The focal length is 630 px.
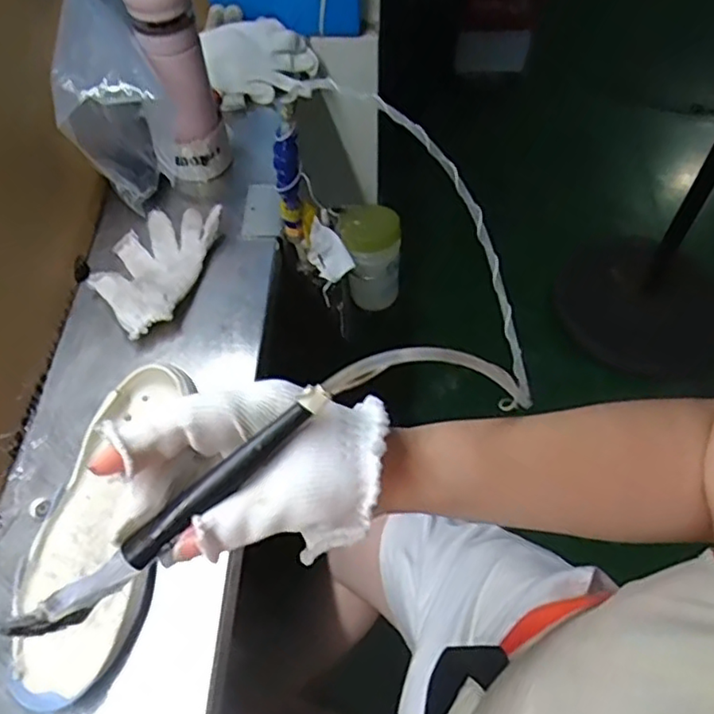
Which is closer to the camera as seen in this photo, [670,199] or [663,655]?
[663,655]

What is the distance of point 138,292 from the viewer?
2.170 feet

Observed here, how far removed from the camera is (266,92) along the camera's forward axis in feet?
2.81

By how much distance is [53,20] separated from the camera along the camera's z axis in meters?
0.64

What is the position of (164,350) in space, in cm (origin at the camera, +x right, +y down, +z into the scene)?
(-20.2, -0.7, 65.9)

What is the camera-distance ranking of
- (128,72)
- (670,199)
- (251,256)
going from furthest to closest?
(670,199)
(251,256)
(128,72)

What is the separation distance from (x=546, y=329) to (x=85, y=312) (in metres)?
1.11

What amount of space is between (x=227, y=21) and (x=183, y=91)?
28.7 cm

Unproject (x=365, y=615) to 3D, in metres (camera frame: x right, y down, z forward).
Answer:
(0.010, 0.312, 0.762)

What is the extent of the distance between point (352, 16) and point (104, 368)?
2.041ft

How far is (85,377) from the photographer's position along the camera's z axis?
63.7cm

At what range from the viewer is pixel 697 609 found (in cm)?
23.6

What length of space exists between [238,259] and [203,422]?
468mm

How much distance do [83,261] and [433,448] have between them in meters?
0.56

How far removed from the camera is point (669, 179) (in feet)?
7.25

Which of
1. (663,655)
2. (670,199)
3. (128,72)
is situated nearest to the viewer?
(663,655)

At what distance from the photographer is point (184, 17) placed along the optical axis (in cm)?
65.4

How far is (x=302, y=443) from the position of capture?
0.29 metres

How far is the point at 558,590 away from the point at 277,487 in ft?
1.17

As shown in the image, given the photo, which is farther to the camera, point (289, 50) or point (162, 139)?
point (289, 50)

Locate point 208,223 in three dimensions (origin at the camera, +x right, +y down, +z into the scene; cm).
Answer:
(-16.8, -15.1, 71.4)

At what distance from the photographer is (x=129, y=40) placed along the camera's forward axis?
652 millimetres

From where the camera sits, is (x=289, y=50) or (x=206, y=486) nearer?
(x=206, y=486)
